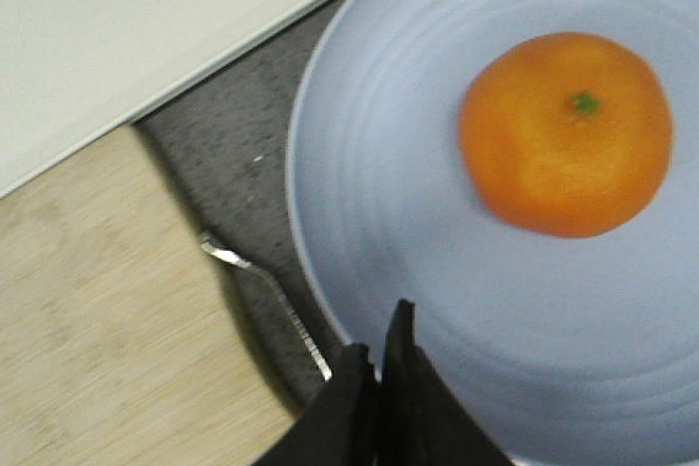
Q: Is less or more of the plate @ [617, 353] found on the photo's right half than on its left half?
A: more
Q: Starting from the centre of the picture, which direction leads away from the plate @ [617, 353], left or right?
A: left
